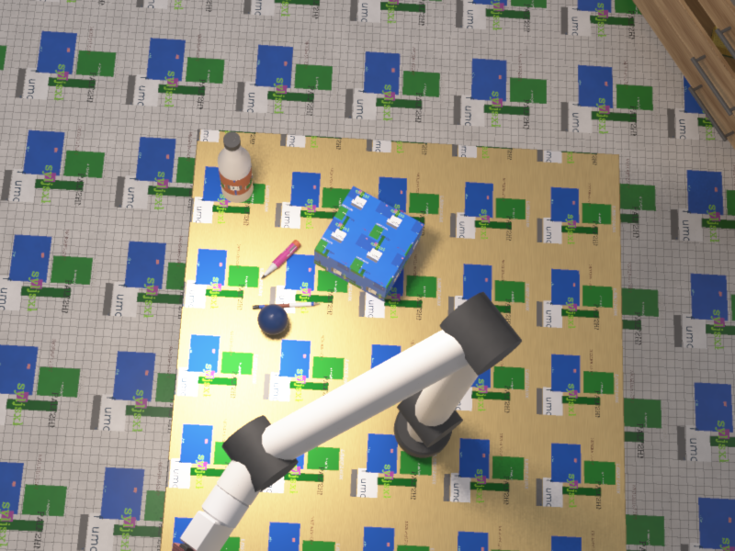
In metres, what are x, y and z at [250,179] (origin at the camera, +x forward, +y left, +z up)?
(2.413, 0.217, 0.178)

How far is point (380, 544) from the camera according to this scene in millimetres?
2297

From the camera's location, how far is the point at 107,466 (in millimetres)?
2984

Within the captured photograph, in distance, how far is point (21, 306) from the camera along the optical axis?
3.09 meters

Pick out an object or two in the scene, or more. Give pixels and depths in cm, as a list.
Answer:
- ball (272, 319): 235.4 cm

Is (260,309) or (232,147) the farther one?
(260,309)

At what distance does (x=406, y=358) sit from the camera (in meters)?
1.81

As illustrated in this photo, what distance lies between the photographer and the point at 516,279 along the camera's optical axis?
8.073ft

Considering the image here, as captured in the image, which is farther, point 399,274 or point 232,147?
point 399,274

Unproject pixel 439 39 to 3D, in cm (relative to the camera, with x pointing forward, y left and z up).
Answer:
(336.3, -18.6, 60.9)

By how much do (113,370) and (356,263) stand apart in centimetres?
93.1

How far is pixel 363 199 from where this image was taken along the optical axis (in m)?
2.40

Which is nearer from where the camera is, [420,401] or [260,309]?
[420,401]

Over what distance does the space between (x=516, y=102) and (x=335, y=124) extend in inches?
18.39

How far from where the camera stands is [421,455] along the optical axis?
2.33 m

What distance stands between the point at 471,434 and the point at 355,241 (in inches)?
16.21

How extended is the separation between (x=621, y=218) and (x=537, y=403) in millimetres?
984

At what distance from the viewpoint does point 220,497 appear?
1893 millimetres
